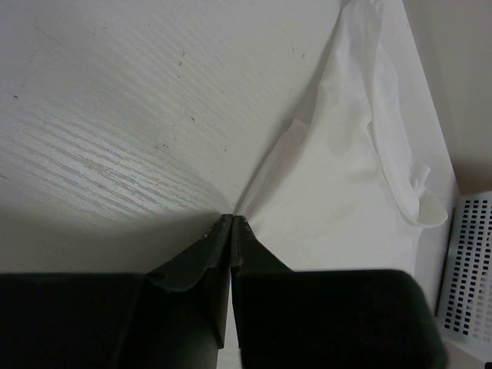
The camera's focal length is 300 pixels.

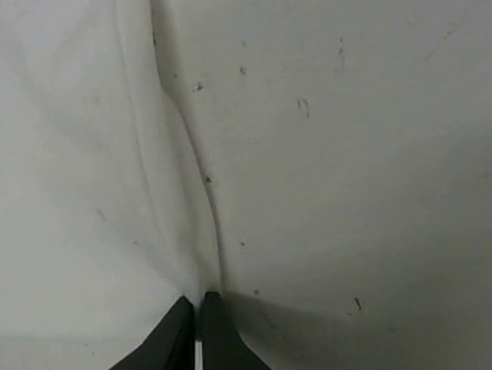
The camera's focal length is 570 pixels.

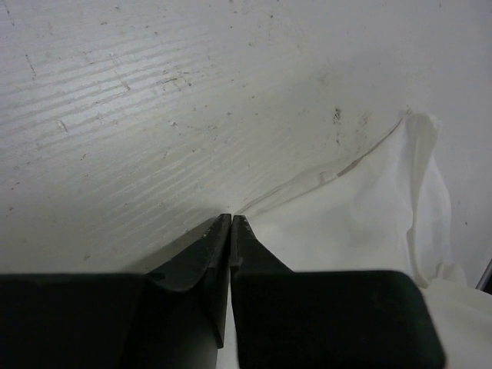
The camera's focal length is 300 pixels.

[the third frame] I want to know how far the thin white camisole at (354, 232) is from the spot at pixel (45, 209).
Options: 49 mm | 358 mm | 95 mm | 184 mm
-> 184 mm
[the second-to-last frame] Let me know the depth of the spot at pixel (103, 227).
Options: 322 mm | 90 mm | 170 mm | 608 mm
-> 170 mm
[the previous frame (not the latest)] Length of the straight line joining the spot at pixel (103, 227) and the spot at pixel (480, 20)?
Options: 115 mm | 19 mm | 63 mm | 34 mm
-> 115 mm
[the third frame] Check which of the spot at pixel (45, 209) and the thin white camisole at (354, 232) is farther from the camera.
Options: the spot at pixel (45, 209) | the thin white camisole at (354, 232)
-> the thin white camisole at (354, 232)
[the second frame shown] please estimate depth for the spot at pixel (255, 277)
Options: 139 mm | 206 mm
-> 139 mm
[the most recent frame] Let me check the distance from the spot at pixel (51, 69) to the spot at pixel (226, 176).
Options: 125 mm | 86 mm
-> 86 mm
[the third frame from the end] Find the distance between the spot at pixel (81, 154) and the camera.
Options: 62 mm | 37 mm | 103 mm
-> 103 mm
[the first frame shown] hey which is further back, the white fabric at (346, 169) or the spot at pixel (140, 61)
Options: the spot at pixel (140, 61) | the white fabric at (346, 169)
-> the white fabric at (346, 169)
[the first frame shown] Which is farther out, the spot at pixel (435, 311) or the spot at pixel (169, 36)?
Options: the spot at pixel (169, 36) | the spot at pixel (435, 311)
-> the spot at pixel (435, 311)
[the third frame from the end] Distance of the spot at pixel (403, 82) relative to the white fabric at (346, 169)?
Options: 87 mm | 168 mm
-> 168 mm
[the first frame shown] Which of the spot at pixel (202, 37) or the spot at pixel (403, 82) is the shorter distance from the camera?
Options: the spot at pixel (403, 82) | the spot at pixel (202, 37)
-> the spot at pixel (202, 37)
